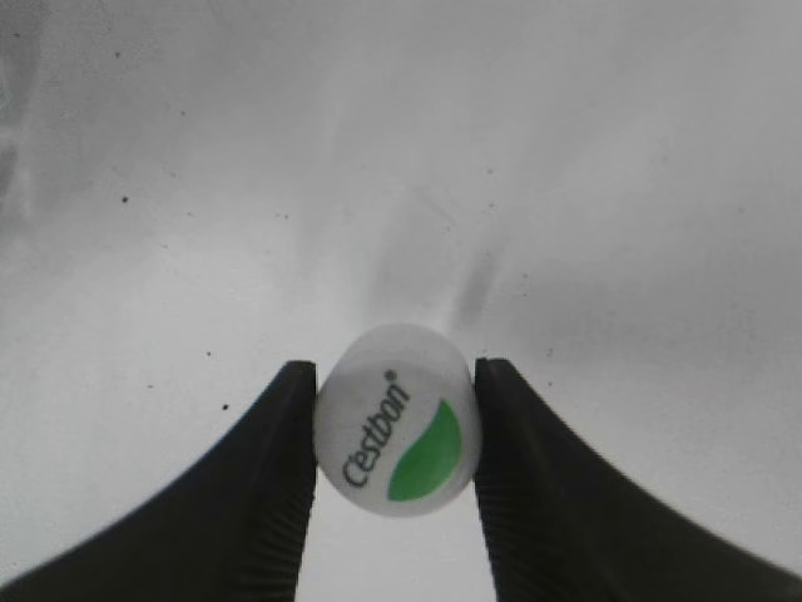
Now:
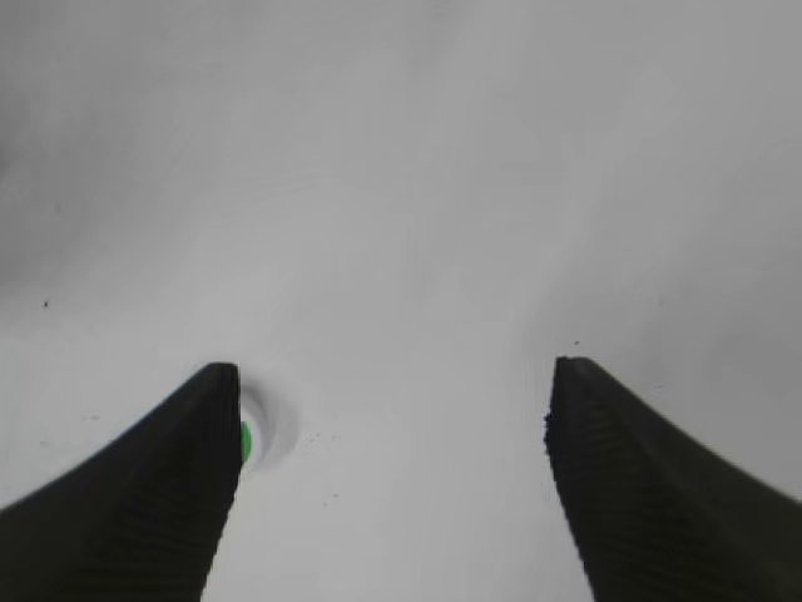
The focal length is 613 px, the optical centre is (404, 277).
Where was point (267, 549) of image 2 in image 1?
[452, 550]
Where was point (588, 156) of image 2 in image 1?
out of view
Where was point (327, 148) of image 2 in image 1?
out of view
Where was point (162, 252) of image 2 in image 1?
[266, 121]
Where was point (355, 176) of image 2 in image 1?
out of view
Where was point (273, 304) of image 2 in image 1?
[438, 191]
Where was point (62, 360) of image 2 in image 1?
[155, 288]
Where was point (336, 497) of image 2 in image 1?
hidden
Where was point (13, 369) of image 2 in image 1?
[99, 301]
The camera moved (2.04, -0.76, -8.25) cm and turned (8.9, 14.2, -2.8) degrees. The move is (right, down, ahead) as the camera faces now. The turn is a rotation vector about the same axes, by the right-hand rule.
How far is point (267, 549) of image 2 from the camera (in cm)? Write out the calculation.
In image 1: (452, 550)
Lens distortion: small
Without the rotation = (452, 550) rotated by (-8.9, -14.2, 2.8) degrees = (279, 678)
Shift in y = 678 - 549 = 129 px
Pixels from centre = 678 - 277 = 401 px
Depth = (focal length * move down - pixels from centre * move ahead) / shift = (613 * (-0.76) - 401 * (-8.25)) / 129 = (-465.88 - (-3308.25)) / 129 = 2842.37 / 129 = 22.0 cm
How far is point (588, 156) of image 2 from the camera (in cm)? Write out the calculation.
In image 1: out of view, so can't triangulate
Depth ~ 21.4 cm
